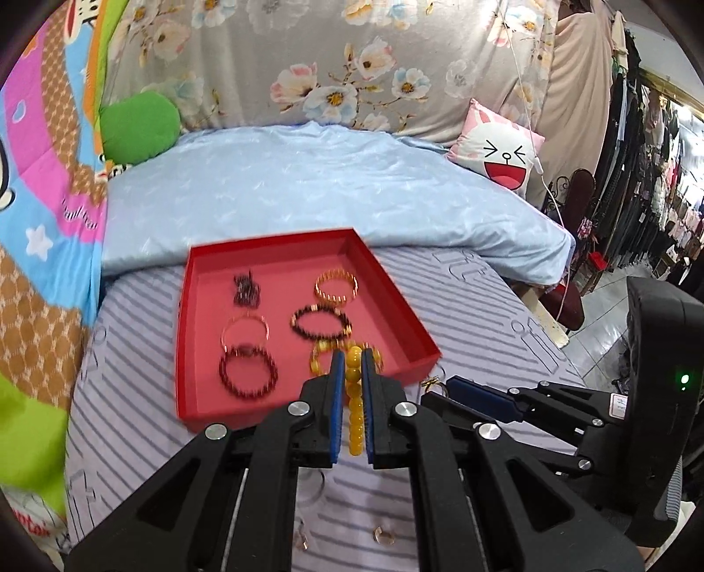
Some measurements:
depth of the rabbit pillow near (497, 150):
87.7 centimetres
depth of the light blue quilt near (317, 189):
52.2 centimetres
depth of the red tray near (412, 324):
28.2 centimetres
